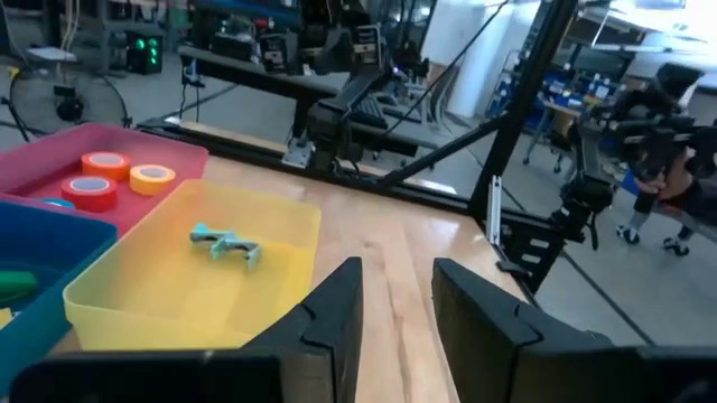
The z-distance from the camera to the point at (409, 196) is 31.0 inches.
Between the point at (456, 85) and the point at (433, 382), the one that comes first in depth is the point at (433, 382).
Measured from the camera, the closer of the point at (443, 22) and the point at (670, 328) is the point at (670, 328).
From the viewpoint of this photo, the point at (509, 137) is 29.0 inches away.
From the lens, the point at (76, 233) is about 13.9 inches away.
